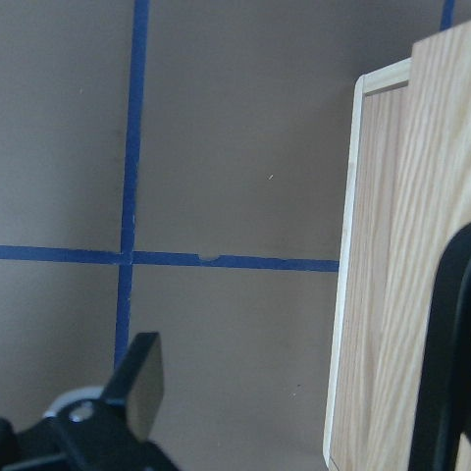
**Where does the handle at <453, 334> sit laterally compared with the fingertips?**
41 mm to the right, roughly.

